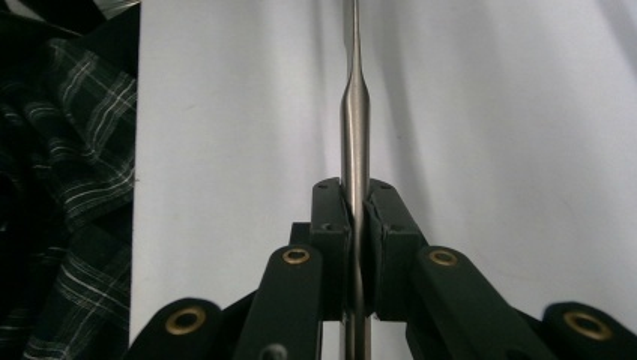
Question: Camera-wise, the spot at 385,33 or the spot at 603,183, which is closer?
Answer: spot at 603,183

Question: Looking at this photo, is the spot at 90,80 or the spot at 166,101 farther from where the picture was taken?
Answer: spot at 90,80

Question: The spot at 317,251 or the spot at 272,54, which one's closer?
Answer: spot at 317,251

Question: Work out how far the spot at 232,39 is from the camera's viewpoint. [millimetres] Leave out the unit.
Answer: 180

Question: How far is it from the spot at 272,54 over to the spot at 232,39 in millimetres? Leave out the unit.
Answer: 27

